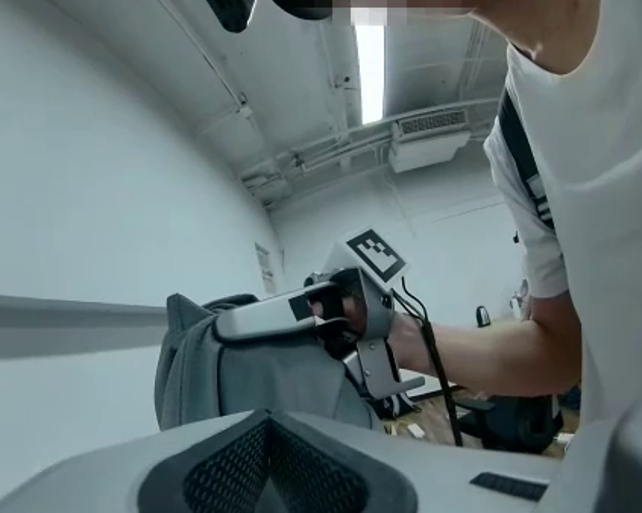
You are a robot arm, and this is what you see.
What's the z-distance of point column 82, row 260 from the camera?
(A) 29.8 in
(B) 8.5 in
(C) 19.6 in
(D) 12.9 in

C

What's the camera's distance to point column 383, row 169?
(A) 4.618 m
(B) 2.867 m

B

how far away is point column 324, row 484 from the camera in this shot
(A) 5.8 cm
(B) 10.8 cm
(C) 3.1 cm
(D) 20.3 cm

A

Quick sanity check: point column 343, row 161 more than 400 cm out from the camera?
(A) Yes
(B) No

B

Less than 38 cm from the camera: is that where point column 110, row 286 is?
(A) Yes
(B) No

B

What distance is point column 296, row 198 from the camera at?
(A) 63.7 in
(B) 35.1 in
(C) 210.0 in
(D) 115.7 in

D

